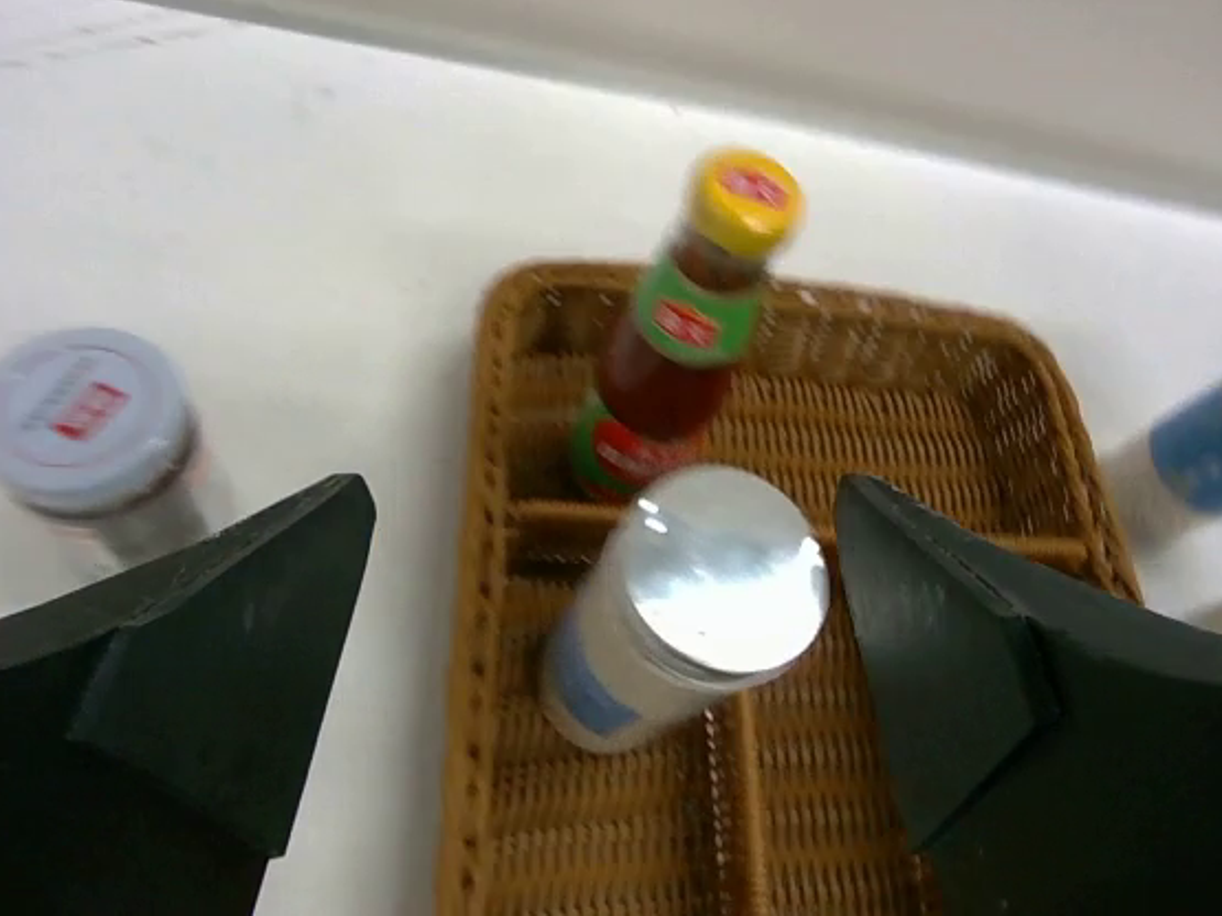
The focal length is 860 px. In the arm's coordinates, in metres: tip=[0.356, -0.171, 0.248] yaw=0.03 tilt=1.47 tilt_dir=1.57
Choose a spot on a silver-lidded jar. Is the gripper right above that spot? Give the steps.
Silver-lidded jar: pixel (703, 597)
Going straight down, the gripper lands at: (471, 719)
Gap right in the picture: about 0.046 m
Gap up in the picture: about 0.012 m
Picture right, in the arm's axes = (cos(yaw), sin(yaw)) = (cos(0.03), sin(0.03)) = (1.000, 0.030)
Picture up, in the arm's axes = (-sin(yaw), cos(yaw)) = (-0.030, 1.000)
Move = gap right * picture right + gap up * picture up = 0.046 * (1.000, 0.030) + 0.012 * (-0.030, 1.000) = (0.046, 0.013) m
New position = tip + move = (0.356, -0.171) + (0.046, 0.013) = (0.402, -0.158) m
Length of the move = sqrt(0.046^2 + 0.013^2) = 0.048 m
Lined up (within 0.02 m)? 0.048 >= 0.02, so no
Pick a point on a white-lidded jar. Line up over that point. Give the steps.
White-lidded jar: pixel (82, 421)
Going straight down, the gripper lands at: (471, 719)
Gap right in the picture: about -0.134 m
Gap up in the picture: about 0.074 m
Picture right, in the arm's axes = (cos(yaw), sin(yaw)) = (cos(0.03), sin(0.03)) = (1.000, 0.030)
Picture up, in the arm's axes = (-sin(yaw), cos(yaw)) = (-0.030, 1.000)
Move = gap right * picture right + gap up * picture up = -0.134 * (1.000, 0.030) + 0.074 * (-0.030, 1.000) = (-0.136, 0.070) m
New position = tip + move = (0.356, -0.171) + (-0.136, 0.070) = (0.220, -0.101) m
Length of the move = sqrt((-0.136)^2 + 0.070^2) = 0.153 m
Already lined up (within 0.02 m)? 0.153 >= 0.02, so no
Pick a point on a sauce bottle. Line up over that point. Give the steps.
Sauce bottle: pixel (674, 349)
Going straight down, the gripper lands at: (471, 719)
Gap right in the picture: about 0.047 m
Gap up in the picture: about 0.102 m
Picture right, in the arm's axes = (cos(yaw), sin(yaw)) = (cos(0.03), sin(0.03)) = (1.000, 0.030)
Picture up, in the arm's axes = (-sin(yaw), cos(yaw)) = (-0.030, 1.000)
Move = gap right * picture right + gap up * picture up = 0.047 * (1.000, 0.030) + 0.102 * (-0.030, 1.000) = (0.044, 0.103) m
New position = tip + move = (0.356, -0.171) + (0.044, 0.103) = (0.400, -0.068) m
Length of the move = sqrt(0.044^2 + 0.103^2) = 0.112 m
Already lined up (within 0.02 m)? 0.112 >= 0.02, so no
